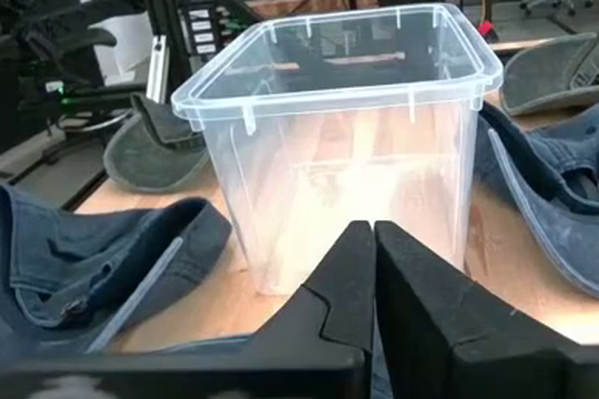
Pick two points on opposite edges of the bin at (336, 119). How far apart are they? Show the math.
Real span ~ 15.4 cm
Edges: (212, 167), (474, 128)
Span in the image = sqrt((474 - 212)**2 + (167 - 128)**2) = 265 px
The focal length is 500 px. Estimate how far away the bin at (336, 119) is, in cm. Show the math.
Distance from the camera = focal length * real span / span in the image = 500 * 15.4 / 265 = 29.1 cm
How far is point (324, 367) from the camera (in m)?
0.03
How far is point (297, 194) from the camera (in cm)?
30.7
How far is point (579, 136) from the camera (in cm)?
44.2
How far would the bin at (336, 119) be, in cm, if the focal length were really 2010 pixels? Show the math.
Distance from the camera = focal length * real span / span in the image = 2010 * 15.4 / 265 = 116.8 cm
